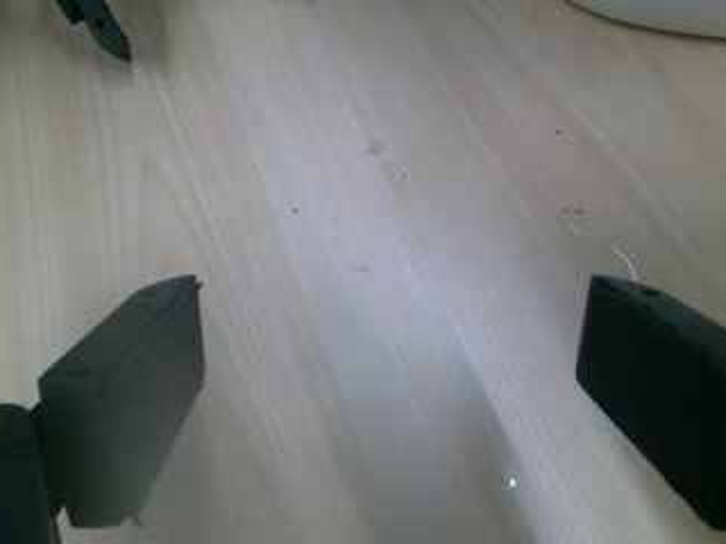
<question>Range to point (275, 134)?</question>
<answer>I'd estimate 18.0 cm.</answer>
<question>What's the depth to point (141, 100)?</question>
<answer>The depth is 18.7 cm.</answer>
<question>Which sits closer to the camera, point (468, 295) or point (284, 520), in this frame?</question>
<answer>Point (284, 520) is closer.</answer>
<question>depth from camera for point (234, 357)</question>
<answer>14.4 cm.</answer>
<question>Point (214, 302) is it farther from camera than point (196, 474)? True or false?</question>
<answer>true</answer>
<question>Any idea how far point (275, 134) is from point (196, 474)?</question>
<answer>I'd say 11.7 cm.</answer>
